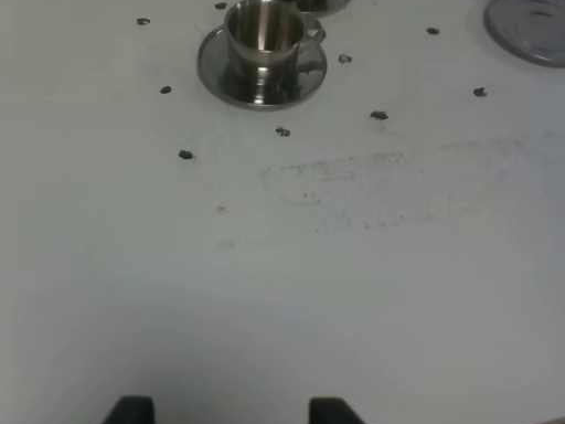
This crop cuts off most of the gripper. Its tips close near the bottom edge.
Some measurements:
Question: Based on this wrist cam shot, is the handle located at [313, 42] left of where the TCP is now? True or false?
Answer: False

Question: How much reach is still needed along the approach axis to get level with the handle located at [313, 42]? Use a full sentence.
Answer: For the fingertips to be even with the handle located at [313, 42], the arm must advance 15.9 inches.

